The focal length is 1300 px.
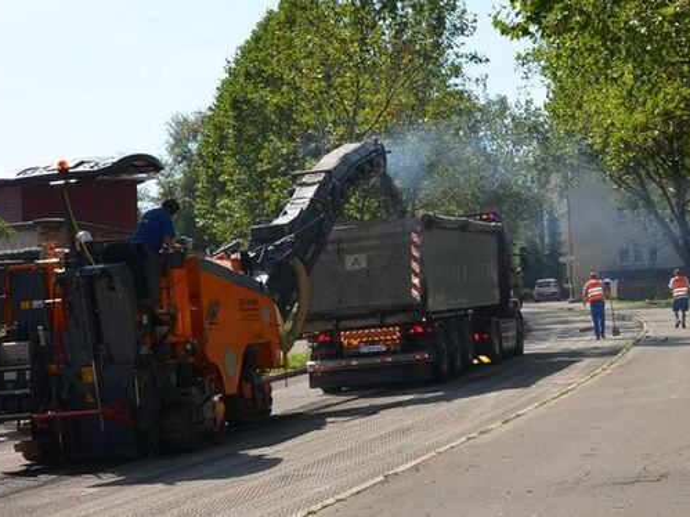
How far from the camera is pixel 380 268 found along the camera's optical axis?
2238 cm

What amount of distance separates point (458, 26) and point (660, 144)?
52.9ft

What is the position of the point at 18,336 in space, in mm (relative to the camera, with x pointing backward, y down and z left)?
(-14994, 904, 3776)

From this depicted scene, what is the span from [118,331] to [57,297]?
2.85 feet

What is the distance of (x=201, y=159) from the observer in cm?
6132

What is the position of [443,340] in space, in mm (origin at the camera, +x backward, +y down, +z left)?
(-23452, 1485, -1772)

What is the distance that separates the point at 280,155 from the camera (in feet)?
147

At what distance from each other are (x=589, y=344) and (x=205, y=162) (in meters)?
29.1

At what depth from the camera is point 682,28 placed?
20762mm

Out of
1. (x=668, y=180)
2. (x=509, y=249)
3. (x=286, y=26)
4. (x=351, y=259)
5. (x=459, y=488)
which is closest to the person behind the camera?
(x=459, y=488)

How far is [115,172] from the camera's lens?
49.7 feet

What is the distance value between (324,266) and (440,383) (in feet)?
9.77

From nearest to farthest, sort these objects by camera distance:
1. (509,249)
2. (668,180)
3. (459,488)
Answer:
(459,488) → (509,249) → (668,180)

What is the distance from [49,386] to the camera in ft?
48.8

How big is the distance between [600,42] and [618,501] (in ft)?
40.9

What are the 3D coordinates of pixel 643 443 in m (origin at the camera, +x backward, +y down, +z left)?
(-12.77, 1.81, -2.93)

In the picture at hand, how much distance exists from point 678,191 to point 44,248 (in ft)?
155

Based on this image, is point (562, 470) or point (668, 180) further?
point (668, 180)

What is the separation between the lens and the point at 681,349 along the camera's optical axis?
2790 centimetres

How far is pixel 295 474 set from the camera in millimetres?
12582

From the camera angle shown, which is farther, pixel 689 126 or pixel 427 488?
pixel 689 126

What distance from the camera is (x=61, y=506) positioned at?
38.8ft
